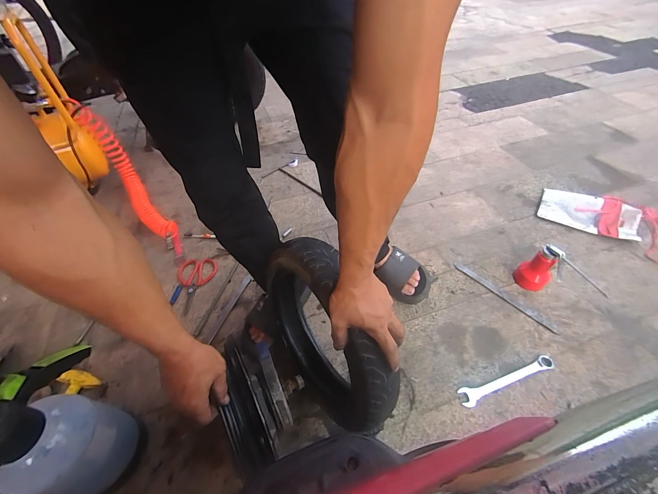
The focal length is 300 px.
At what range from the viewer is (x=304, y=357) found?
0.655 metres

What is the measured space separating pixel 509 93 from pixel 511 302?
1250mm

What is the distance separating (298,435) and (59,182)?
1.956ft

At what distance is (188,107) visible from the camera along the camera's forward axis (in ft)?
1.544

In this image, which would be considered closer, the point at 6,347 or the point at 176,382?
the point at 176,382

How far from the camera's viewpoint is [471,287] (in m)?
0.828

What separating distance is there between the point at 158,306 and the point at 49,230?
0.129 metres

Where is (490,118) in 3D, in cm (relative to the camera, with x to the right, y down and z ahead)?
(76.1, -60.5, 140.8)

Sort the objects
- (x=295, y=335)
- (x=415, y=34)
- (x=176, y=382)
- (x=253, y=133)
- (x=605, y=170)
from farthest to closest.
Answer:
1. (x=605, y=170)
2. (x=295, y=335)
3. (x=253, y=133)
4. (x=176, y=382)
5. (x=415, y=34)

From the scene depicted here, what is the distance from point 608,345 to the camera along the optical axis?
72.4 centimetres

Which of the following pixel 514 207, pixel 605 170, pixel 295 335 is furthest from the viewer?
pixel 605 170

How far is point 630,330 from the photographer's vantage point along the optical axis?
74.6cm

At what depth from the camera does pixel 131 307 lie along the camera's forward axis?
0.996ft

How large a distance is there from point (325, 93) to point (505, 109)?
135.2 cm

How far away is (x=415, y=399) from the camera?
657 mm

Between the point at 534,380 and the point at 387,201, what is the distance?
2.161 ft

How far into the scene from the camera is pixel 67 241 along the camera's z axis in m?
0.249

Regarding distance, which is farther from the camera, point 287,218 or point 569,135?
point 569,135

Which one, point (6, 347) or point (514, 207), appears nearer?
point (6, 347)

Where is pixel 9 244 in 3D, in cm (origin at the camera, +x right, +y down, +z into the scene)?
(-23.9, -0.2, 22.4)

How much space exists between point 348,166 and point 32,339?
3.104 ft

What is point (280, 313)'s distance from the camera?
2.222ft

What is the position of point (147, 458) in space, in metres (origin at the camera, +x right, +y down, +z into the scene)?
(-0.356, 0.415, 0.588)
